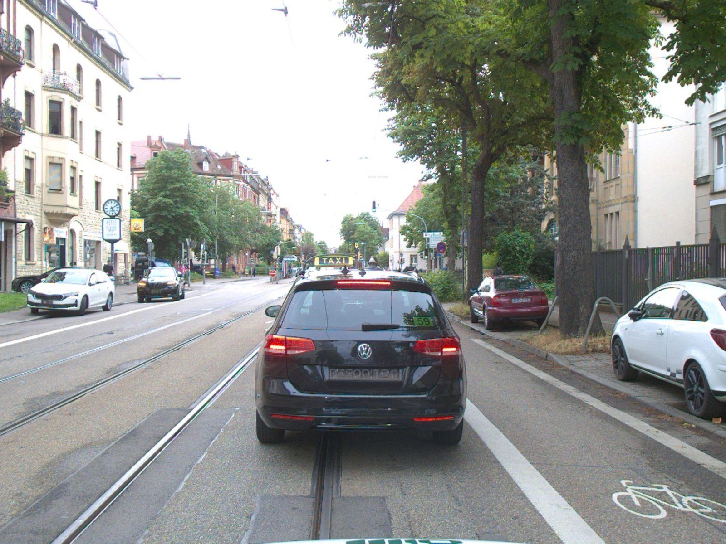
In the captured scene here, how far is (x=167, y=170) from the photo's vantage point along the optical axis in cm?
7752

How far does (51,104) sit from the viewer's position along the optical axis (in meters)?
42.5

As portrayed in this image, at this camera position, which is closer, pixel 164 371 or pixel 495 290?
pixel 164 371

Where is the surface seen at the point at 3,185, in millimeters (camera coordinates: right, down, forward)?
(-17461, -4027, 35654)

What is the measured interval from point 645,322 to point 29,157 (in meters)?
38.2

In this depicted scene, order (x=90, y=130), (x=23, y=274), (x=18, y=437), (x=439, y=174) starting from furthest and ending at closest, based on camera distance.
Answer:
1. (x=90, y=130)
2. (x=23, y=274)
3. (x=439, y=174)
4. (x=18, y=437)

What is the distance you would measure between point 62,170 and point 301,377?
41431 millimetres

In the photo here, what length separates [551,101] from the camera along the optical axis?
14640mm

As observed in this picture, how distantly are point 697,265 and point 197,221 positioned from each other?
208 feet

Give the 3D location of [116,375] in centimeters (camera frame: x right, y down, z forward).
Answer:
(-350, 140, 1043)

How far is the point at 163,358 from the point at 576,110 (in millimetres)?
9002

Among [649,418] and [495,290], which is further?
[495,290]

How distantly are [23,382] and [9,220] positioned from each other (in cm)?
2912

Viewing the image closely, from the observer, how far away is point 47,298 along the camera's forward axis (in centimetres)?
2419

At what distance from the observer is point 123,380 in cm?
998

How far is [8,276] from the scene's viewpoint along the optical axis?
38290 mm

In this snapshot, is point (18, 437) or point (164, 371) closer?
point (18, 437)

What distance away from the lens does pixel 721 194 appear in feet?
93.5

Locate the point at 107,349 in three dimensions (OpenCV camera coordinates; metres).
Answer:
(-4.81, 1.40, 13.85)

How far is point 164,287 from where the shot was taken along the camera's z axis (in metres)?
35.7

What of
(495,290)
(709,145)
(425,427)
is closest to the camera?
(425,427)

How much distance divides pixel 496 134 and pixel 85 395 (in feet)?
65.4

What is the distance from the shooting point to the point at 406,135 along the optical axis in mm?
34095
